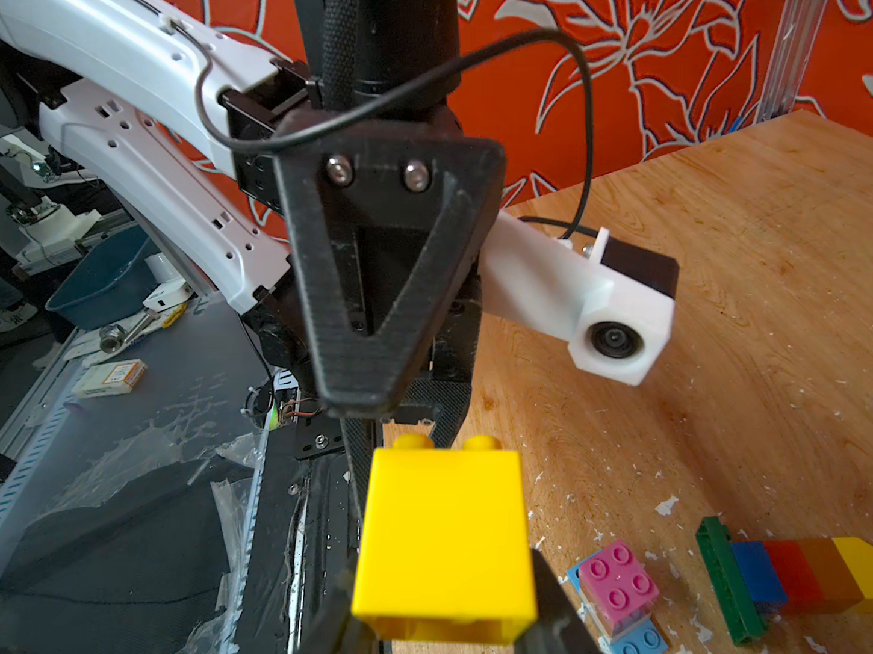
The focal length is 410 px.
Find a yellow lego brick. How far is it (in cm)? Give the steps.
Pixel: (442, 565)
Edges: (362, 535), (527, 541)
Span in pixels = √((527 - 362)² + (541 - 535)²) = 165 px
True span ≈ 3.2 cm
Depth = focal length · true span / span in pixels = 410 · 3.2 / 165 = 8.0 cm
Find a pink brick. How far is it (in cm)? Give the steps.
Pixel: (619, 587)
Edges: (592, 604), (644, 568)
Span in pixels = √((644 - 592)² + (604 - 568)²) = 63 px
True span ≈ 3.5 cm
Depth = focal length · true span / span in pixels = 410 · 3.5 / 63 = 22.8 cm
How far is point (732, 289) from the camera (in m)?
0.45
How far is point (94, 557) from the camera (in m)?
0.41
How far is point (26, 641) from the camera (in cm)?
37.4
